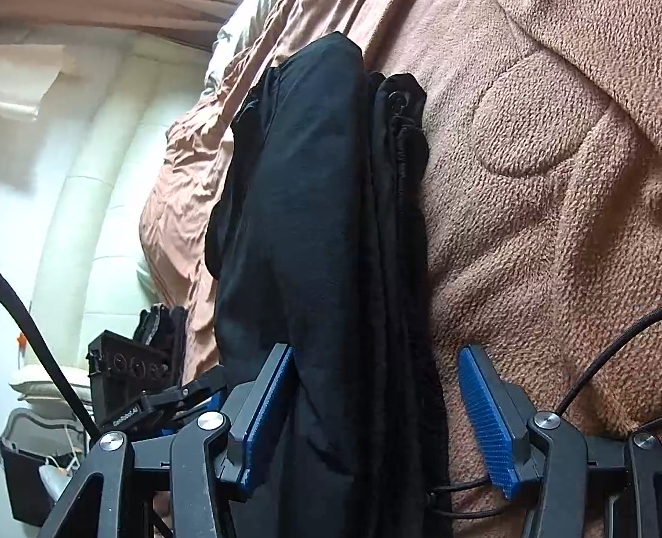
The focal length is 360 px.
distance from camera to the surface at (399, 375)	11.1 centimeters.
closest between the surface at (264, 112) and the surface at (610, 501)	The surface at (610, 501).
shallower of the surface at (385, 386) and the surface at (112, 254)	The surface at (385, 386).
